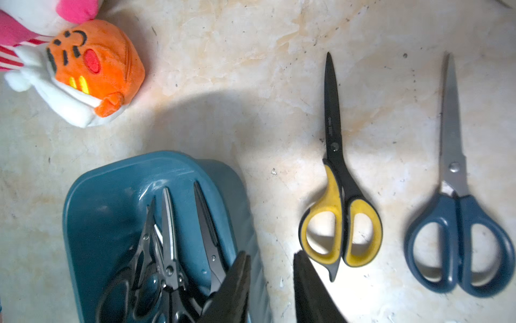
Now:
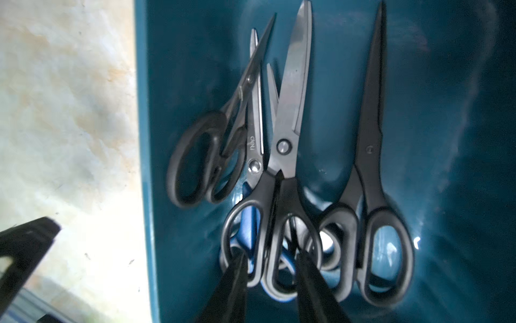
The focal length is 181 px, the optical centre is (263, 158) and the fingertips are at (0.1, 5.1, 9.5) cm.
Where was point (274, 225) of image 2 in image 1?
[172, 321]
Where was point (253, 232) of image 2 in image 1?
out of view
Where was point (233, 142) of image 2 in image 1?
[145, 275]
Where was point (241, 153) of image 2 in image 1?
[156, 276]
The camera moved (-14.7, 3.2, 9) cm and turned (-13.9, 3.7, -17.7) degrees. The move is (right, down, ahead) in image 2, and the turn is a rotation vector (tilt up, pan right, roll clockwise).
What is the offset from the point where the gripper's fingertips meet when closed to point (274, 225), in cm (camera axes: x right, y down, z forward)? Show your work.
Match in image 1: (172, 321)
Lens distortion: small
Without the rotation = (172, 321) rotated by (13.9, -3.7, 17.7) degrees = (137, 229)
Parallax in x = 137 - 274 = -137 px
Pixels from centre = 137 - 263 = -126 px
Depth = (focal length * move right - pixels from centre * move ahead) / parallax = (181 * (-14.7) - (-126) * 9) / (-137) = (-2660.7 - (-1134)) / (-137) = -1526.7 / (-137) = 11.1 cm
Right of the camera ~ 0.7 cm
Down from the camera ~ 3.9 cm
Offset = (right, down, depth) - fingertips = (0.7, 3.9, 11.1) - (0.1, 5.1, 9.5) = (0.6, -1.2, 1.6) cm
Would closing now pinch that exact spot? no
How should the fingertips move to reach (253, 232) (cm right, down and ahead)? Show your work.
Match in image 1: out of view, so can't triangulate
Estimated depth ~ 11.8 cm
Right of the camera ~ -0.7 cm
Down from the camera ~ 4.5 cm
Offset = (right, down, depth) - fingertips = (-0.7, 4.5, 11.8) - (0.1, 5.1, 9.5) = (-0.8, -0.6, 2.3) cm
Would closing now pinch that exact spot? no
